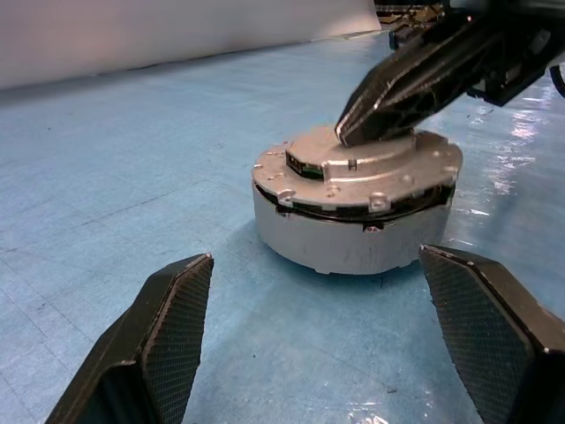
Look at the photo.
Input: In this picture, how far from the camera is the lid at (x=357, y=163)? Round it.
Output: ~13 centimetres.
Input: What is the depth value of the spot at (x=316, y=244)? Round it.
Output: ~12 centimetres.
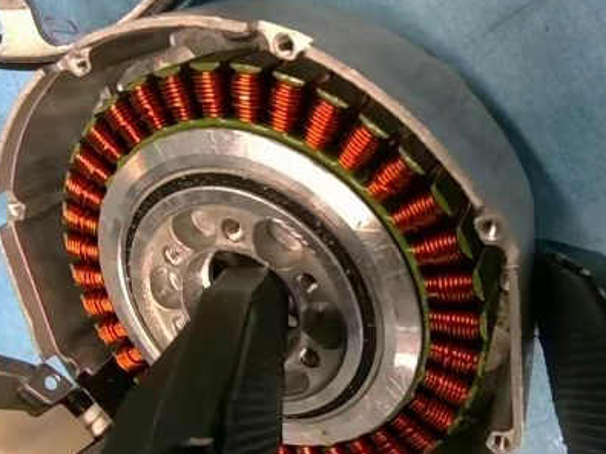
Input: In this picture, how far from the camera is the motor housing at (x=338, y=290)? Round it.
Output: ~10 centimetres.
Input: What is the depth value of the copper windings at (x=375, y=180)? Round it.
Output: ~9 centimetres.
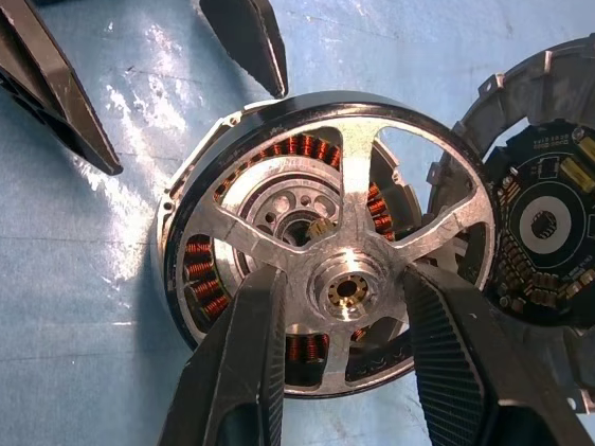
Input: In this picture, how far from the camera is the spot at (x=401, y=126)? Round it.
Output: ~9 centimetres.
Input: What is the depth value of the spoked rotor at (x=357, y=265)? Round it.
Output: ~9 centimetres.
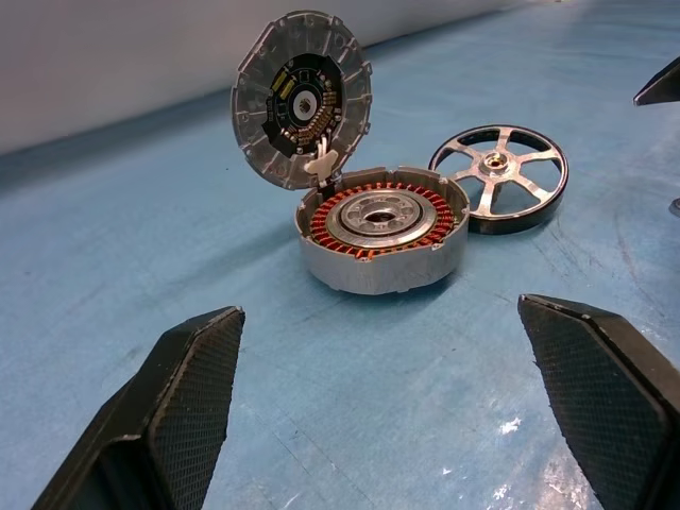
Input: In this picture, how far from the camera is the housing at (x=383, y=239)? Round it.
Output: ~24 centimetres.
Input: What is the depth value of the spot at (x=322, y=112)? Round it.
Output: ~25 centimetres.
